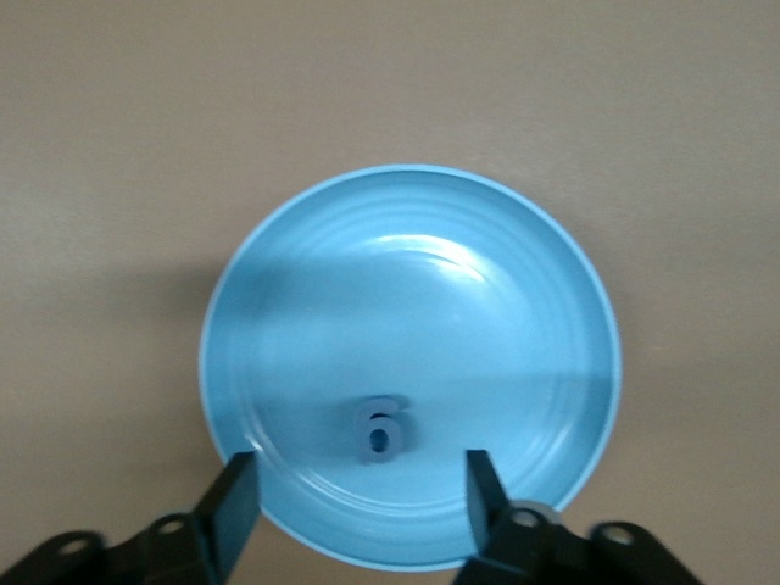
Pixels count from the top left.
Prompt: left or right to line up w/ the sky blue plate @ column 488, row 279? Answer in JSON.
Response: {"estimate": "right"}

Prompt: What's the distance to the sky blue plate @ column 488, row 279 from the camera position? I need it in m. Answer in JSON.
Response: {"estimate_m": 0.232}

Prompt: Is the pointing axis of your fingers within 0.04 m of the small blue letter @ column 380, row 432? Answer in JSON.
Response: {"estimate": true}

